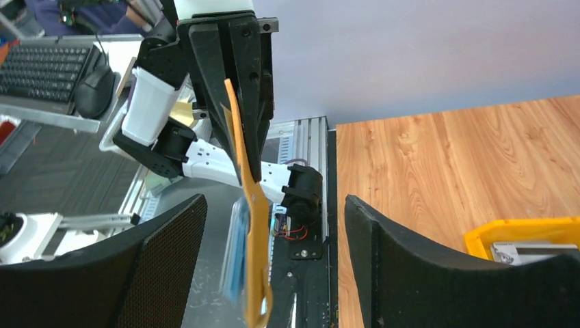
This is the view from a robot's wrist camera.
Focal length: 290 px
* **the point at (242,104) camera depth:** 0.230 m
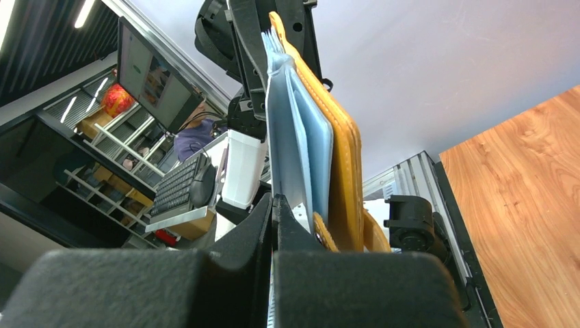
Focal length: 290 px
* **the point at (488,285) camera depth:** 0.445 m
